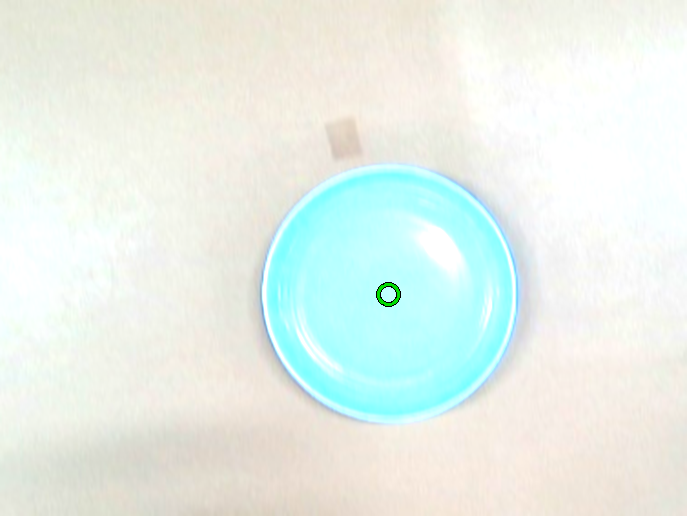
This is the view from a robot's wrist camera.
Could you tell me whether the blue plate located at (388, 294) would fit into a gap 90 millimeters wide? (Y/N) N
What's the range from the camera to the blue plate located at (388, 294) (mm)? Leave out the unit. 570
